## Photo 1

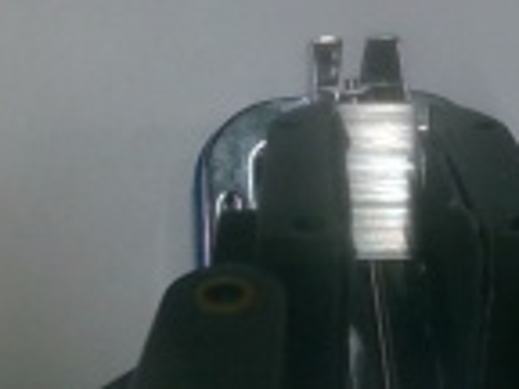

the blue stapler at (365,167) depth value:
9.6 centimeters
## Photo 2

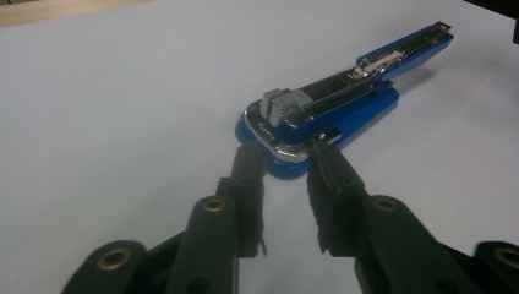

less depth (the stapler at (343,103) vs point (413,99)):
the stapler at (343,103)
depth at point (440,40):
23.1 centimeters
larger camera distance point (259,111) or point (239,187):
point (259,111)
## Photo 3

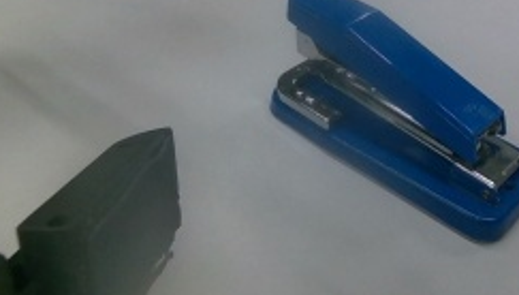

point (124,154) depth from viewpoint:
9.0 centimeters
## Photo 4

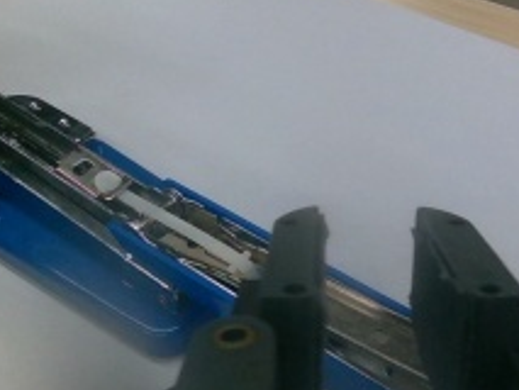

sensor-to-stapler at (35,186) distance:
17.9 centimeters
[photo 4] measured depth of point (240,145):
23.1 centimeters
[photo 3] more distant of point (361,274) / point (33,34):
point (33,34)
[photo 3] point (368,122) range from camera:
20.7 centimeters
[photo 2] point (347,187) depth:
7.5 centimeters
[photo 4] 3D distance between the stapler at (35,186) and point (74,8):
17.6 centimeters
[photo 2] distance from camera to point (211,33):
26.5 centimeters
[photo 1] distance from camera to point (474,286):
7.6 centimeters
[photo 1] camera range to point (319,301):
7.6 centimeters
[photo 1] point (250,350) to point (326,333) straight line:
1.4 centimeters
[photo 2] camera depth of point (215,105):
19.9 centimeters
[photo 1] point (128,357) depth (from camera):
14.4 centimeters
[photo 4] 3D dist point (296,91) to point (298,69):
2.0 centimeters
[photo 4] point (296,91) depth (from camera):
26.1 centimeters
